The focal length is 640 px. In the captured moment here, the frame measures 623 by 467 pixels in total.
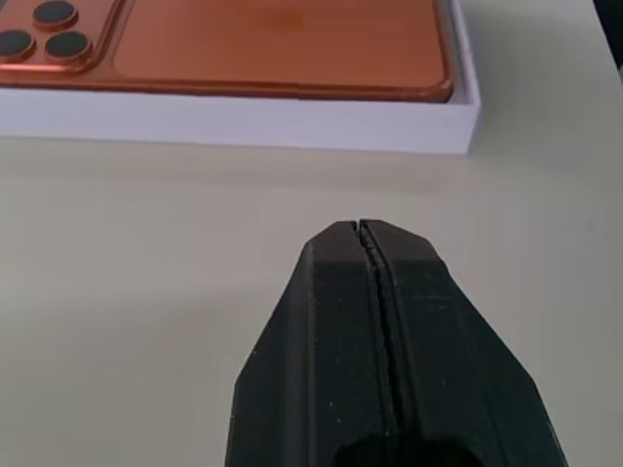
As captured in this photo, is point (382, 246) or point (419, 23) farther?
point (419, 23)

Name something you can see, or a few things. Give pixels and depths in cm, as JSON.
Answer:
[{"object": "white box", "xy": [204, 116], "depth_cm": 20.0}]

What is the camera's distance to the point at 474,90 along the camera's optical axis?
19.9 cm

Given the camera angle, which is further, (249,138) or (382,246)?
(249,138)

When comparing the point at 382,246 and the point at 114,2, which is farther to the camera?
the point at 114,2

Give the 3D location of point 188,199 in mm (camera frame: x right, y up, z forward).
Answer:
(-38, 11, 195)

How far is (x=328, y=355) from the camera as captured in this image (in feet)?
0.210

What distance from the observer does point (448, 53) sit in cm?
20.8

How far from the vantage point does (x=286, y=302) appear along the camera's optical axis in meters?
0.075

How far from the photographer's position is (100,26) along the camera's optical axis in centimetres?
20.6

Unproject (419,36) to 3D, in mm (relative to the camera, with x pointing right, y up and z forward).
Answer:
(37, 68, 213)

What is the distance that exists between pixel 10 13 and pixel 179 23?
0.058 metres

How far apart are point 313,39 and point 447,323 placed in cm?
16.0

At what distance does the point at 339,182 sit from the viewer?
0.662 ft

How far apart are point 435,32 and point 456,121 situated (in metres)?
0.038

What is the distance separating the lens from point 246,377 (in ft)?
0.221

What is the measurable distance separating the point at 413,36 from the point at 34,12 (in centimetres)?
12.8

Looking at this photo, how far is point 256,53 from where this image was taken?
203 mm
